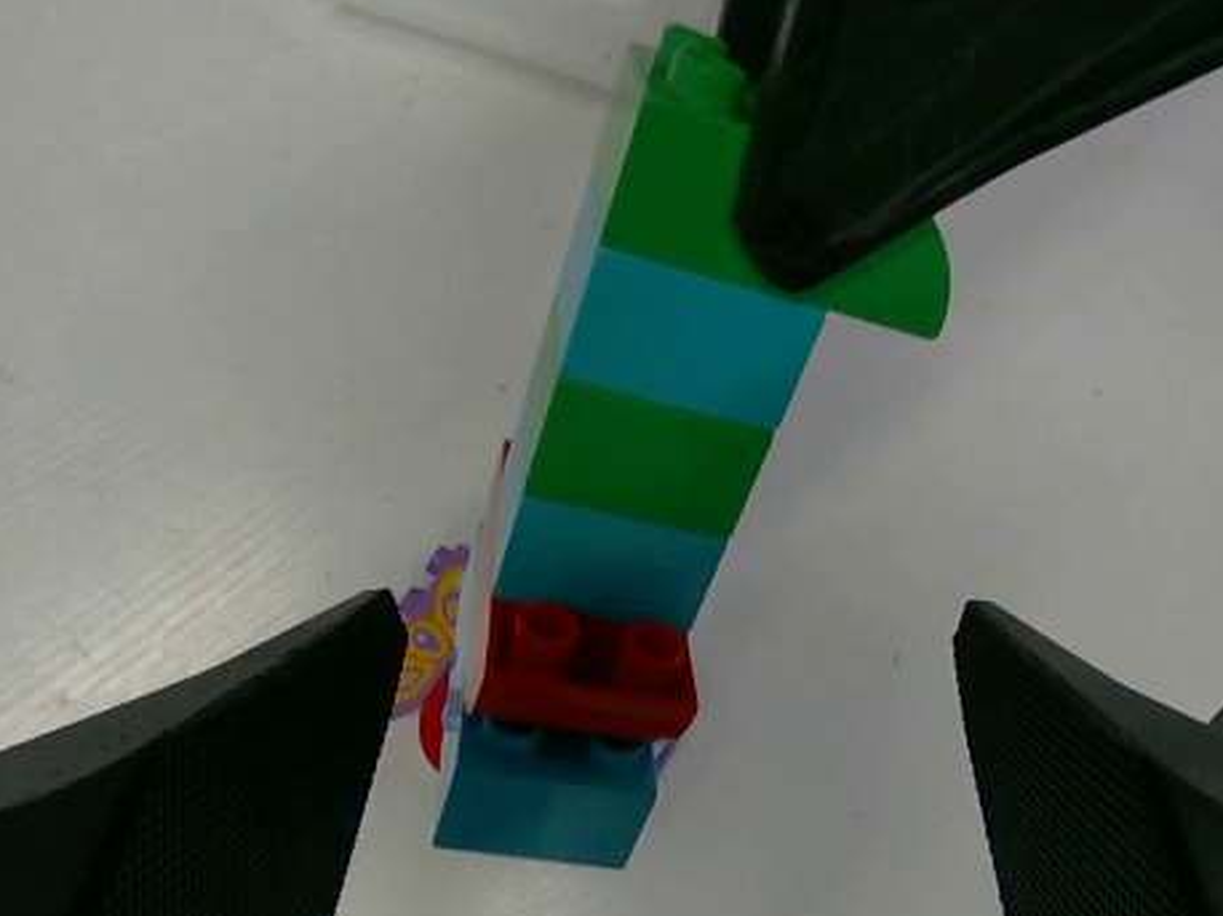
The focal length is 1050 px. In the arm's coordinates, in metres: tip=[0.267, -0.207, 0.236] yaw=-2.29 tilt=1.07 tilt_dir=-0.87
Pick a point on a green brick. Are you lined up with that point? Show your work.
Green brick: pixel (615, 452)
Where the gripper would land if lowered straight down: (661, 619)
Gap right in the image ≈ -0.010 m
Gap up in the image ≈ 0.022 m
Image right, in the arm's axes = (cos(yaw), sin(yaw)) = (cos(-2.29), sin(-2.29)) = (-0.659, -0.752)
Image up, in the arm's axes = (-sin(yaw), cos(yaw)) = (0.752, -0.659)
Move = gap right × image right + gap up × image up = -0.010 × (-0.659, -0.752) + 0.022 × (0.752, -0.659) = (0.023, -0.007) m
Goal = tip + move = (0.267, -0.207) + (0.023, -0.007) = (0.290, -0.214) m
Distance to move = √(0.023² + (-0.007)²) = 0.024 m
Lined up (within 0.02 m)? 0.024 ≥ 0.02, so no
